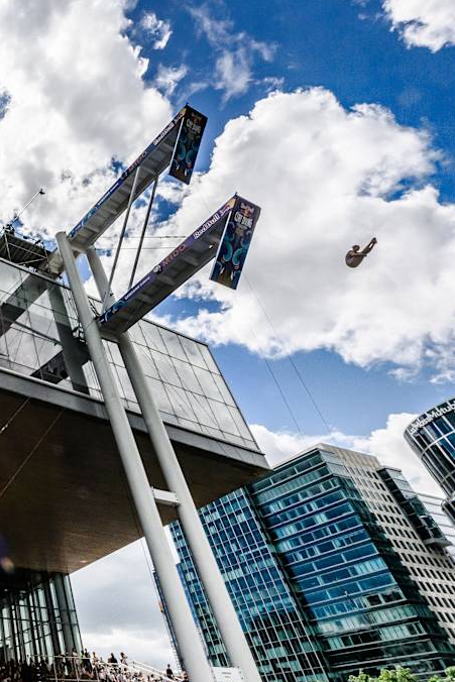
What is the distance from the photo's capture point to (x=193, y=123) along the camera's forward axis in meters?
20.9

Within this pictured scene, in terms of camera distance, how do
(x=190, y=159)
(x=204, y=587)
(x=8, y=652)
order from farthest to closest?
(x=8, y=652), (x=190, y=159), (x=204, y=587)

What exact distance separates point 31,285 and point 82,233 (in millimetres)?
3527

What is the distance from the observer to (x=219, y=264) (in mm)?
18658

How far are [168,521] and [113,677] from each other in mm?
9360

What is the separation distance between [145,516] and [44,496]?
28.8 ft

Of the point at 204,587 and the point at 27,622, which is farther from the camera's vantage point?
the point at 27,622

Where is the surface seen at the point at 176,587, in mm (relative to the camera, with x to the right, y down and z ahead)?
(-1580, 7549, 16297)

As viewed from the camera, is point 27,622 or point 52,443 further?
point 27,622

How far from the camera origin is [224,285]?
19.0 metres

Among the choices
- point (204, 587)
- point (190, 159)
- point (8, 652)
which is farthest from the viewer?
point (8, 652)

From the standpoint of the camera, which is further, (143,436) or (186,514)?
(143,436)

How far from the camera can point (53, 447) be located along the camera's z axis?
20462 millimetres

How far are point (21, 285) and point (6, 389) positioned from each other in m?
5.49

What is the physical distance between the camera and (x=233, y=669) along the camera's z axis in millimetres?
15567

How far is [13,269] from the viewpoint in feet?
68.5

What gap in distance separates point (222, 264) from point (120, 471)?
1066cm

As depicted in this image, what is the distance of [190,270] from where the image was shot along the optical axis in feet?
66.3

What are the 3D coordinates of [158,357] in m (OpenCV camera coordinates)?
(-3.34, 0.80, 25.61)

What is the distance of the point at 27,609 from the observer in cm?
2999

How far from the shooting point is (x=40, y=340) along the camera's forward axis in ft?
65.2

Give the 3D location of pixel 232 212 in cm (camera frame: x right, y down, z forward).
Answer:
(18, -455, 1853)

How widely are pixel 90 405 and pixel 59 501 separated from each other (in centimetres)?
764
